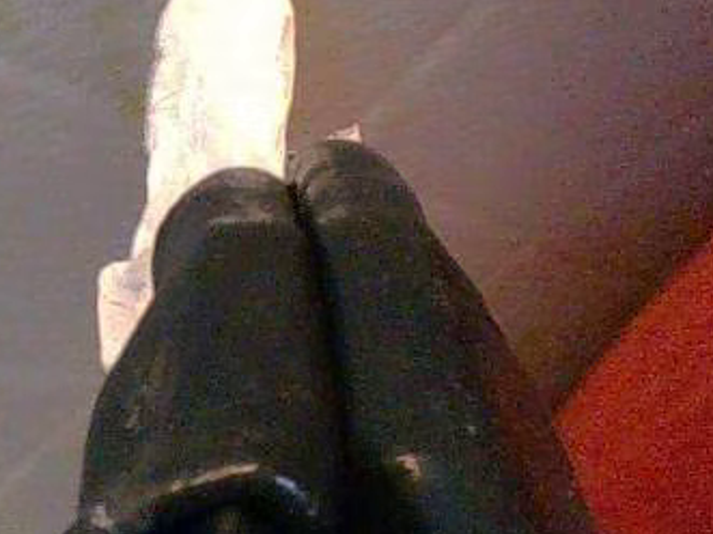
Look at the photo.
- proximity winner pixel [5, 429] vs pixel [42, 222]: pixel [42, 222]
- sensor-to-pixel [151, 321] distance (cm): 6.4
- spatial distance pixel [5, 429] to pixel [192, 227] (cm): 22.1
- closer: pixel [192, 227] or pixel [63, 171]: pixel [192, 227]
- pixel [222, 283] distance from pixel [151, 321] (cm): 0.6
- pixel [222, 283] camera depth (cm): 6.4
